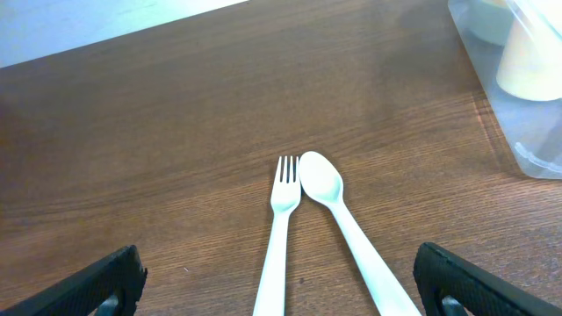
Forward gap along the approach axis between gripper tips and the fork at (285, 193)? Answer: 13.8 cm.
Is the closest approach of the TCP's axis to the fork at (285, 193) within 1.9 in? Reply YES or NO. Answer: NO.
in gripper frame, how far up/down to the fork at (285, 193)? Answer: Down: 6.3 cm.
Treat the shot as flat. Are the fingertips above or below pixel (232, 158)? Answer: Below.
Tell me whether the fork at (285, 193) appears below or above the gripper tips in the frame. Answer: Above.
